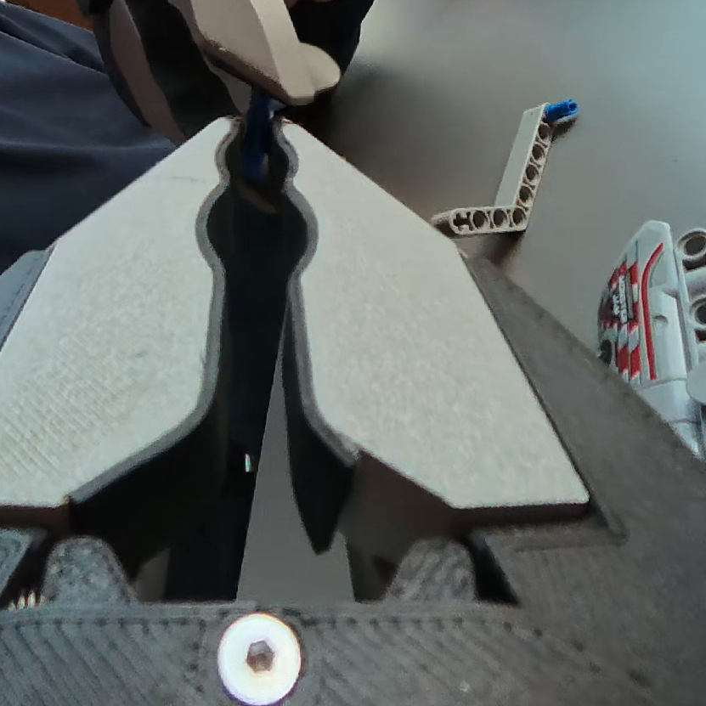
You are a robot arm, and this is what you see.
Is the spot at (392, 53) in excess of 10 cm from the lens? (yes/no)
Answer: Yes.
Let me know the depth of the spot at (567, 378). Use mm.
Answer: 85 mm.
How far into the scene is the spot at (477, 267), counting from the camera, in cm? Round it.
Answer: 10 cm.
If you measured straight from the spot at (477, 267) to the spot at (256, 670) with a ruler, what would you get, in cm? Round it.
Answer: 6 cm.
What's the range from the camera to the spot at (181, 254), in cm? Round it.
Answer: 9 cm.
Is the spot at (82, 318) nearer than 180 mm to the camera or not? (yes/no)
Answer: Yes.
